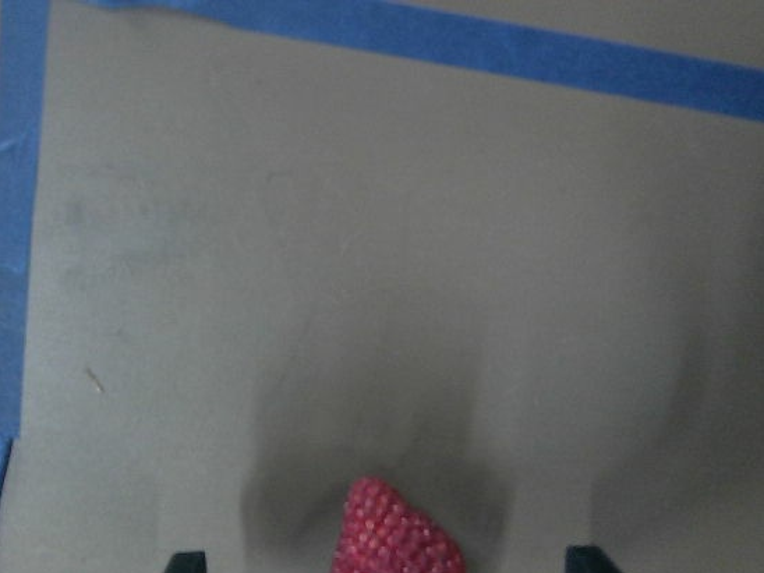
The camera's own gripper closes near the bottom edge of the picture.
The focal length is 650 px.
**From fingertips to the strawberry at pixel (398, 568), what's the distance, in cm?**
2.5

